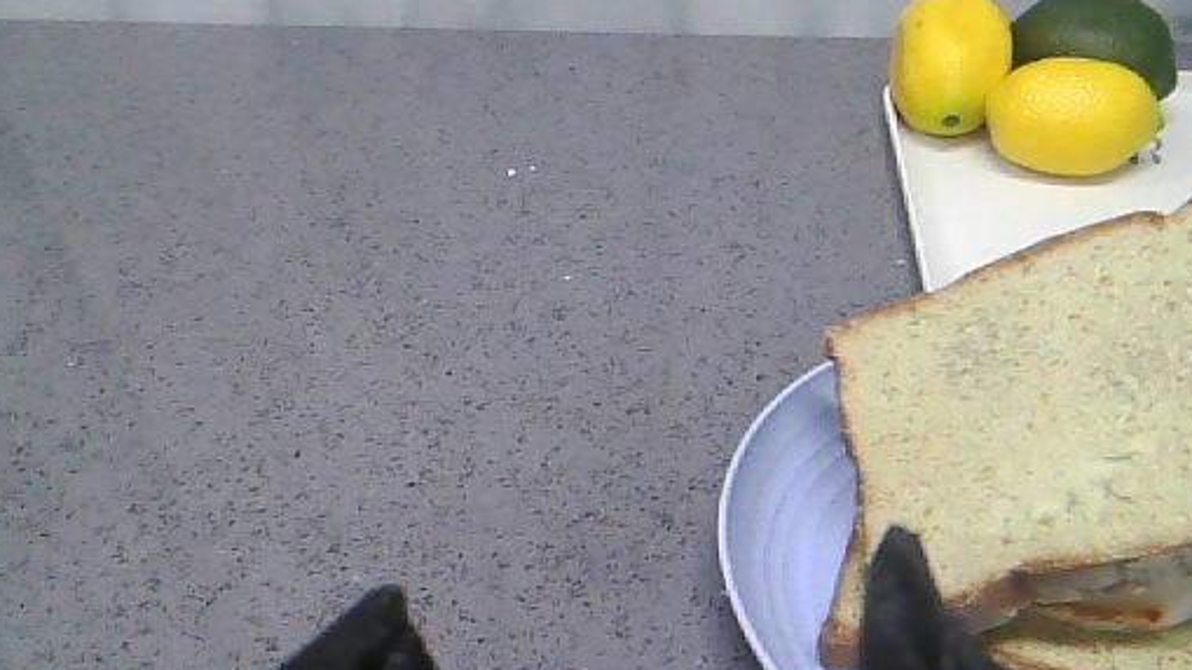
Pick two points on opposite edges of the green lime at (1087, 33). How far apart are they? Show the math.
Physical size ≈ 7.8 cm
Edge pixels: (1016, 18), (1174, 52)
Size in the image = √((1174 - 1016)² + (52 - 18)²) = 162 px
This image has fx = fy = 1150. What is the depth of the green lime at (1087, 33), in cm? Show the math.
Depth = focal length × physical size / size in the image = 1150 × 7.8 / 162 = 55.4 cm
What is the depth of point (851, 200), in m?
0.568
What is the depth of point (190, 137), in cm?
62.2
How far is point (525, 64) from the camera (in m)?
0.690
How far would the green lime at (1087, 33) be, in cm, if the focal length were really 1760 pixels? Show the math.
Depth = focal length × physical size / size in the image = 1760 × 7.8 / 162 = 84.7 cm
